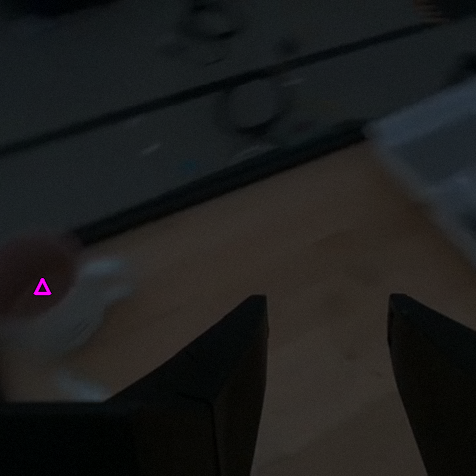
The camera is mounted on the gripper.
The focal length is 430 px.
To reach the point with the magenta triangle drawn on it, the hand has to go left.
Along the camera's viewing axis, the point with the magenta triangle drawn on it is 0.45 m out.
